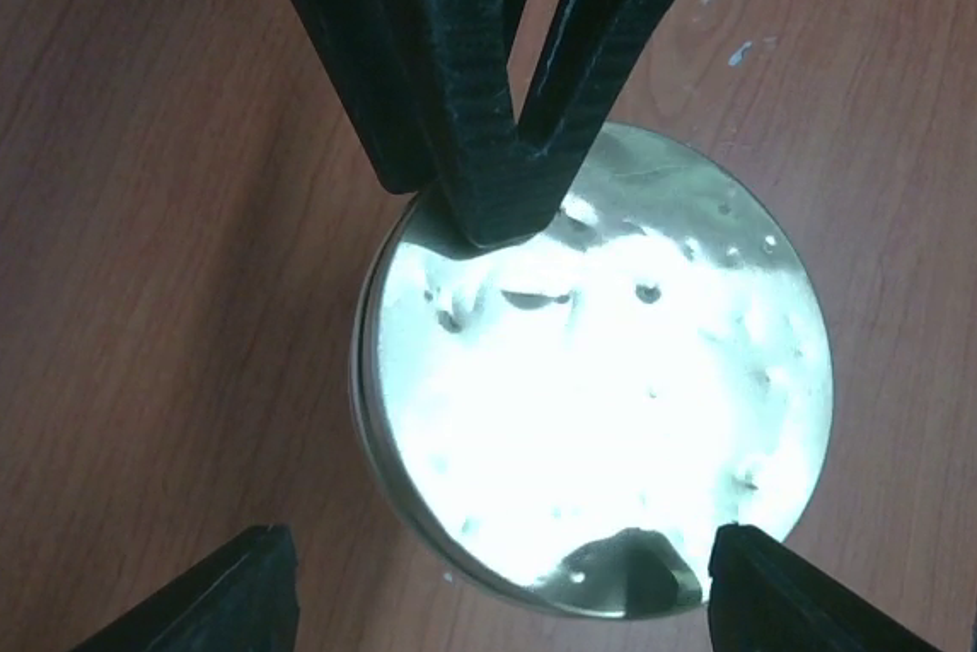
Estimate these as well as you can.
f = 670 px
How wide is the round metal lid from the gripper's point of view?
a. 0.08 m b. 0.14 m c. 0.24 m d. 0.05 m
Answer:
a.
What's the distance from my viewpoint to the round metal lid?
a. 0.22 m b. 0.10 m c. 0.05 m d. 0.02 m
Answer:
b.
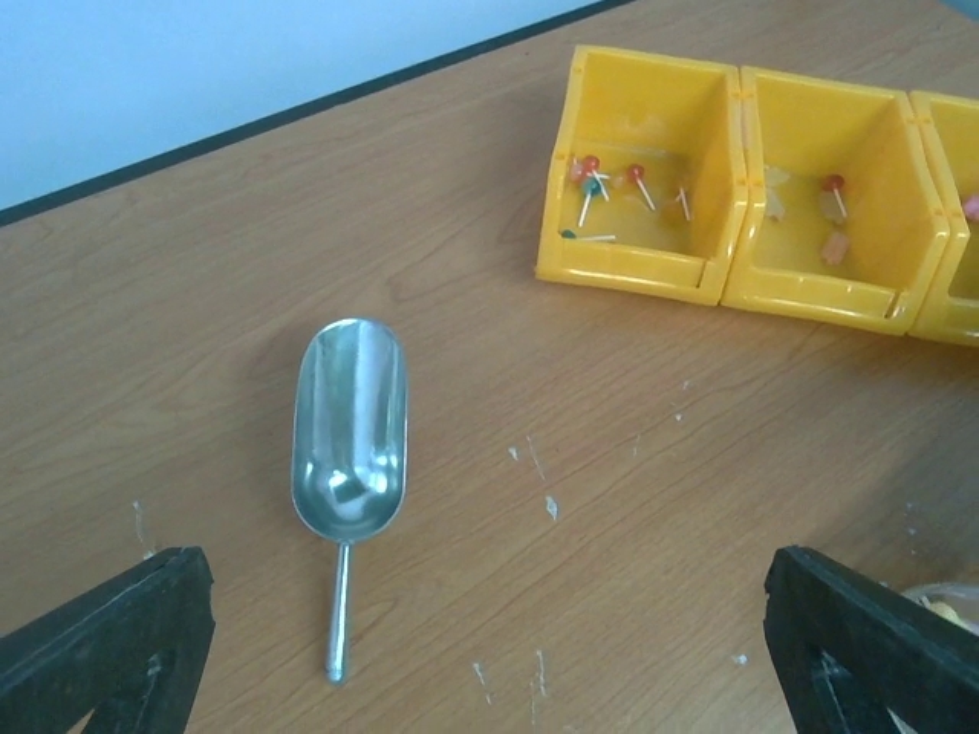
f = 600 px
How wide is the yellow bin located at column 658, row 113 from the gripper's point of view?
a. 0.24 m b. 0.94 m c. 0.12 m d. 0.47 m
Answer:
c.
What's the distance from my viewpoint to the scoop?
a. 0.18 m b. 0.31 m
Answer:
b.
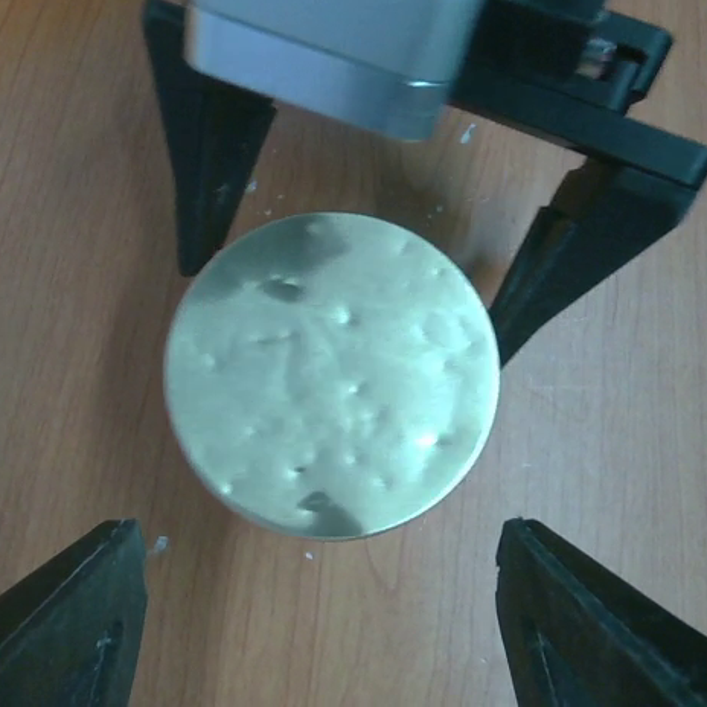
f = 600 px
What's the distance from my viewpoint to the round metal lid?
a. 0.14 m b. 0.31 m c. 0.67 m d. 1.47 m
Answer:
a.
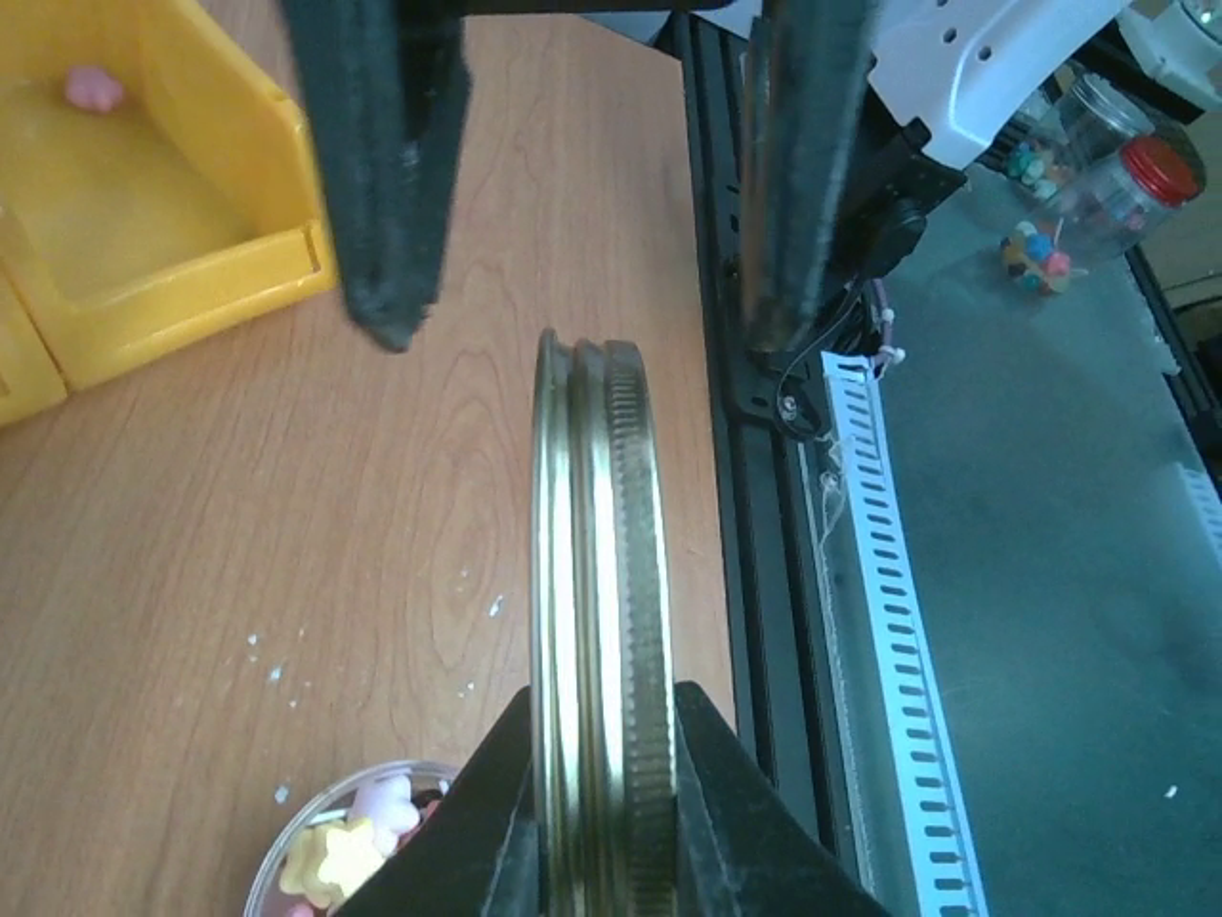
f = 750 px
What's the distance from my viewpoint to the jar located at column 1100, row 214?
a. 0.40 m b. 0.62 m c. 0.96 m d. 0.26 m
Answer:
b.
